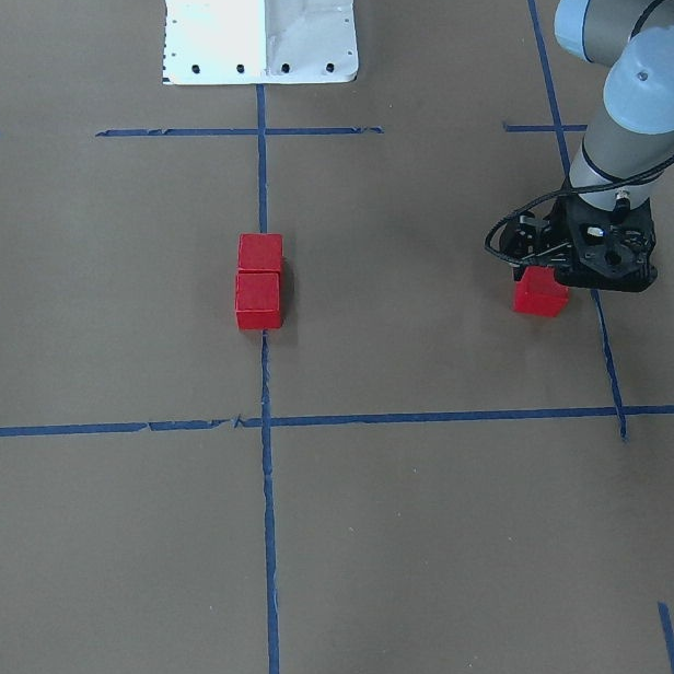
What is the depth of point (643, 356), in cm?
88.8
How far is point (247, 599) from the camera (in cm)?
76.0
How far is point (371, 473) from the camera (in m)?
0.82
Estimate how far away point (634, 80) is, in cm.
57.1
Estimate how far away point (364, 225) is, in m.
0.94
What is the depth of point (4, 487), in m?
0.80
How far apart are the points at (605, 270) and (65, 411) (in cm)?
57.6
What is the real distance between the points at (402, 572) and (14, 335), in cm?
50.6
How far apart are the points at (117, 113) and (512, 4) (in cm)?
59.7
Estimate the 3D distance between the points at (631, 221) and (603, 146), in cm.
8.9
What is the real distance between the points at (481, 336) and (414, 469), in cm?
18.3
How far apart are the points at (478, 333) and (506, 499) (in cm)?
19.5
